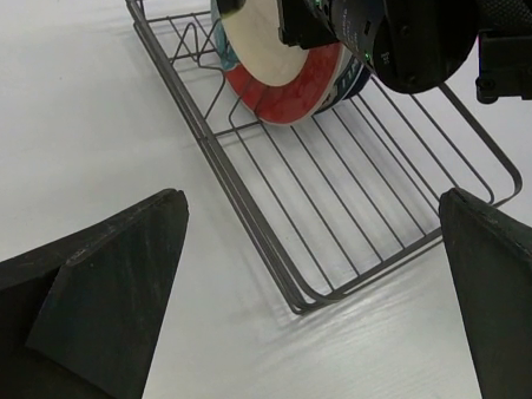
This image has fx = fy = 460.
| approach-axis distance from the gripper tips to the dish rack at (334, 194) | 7.4 in |
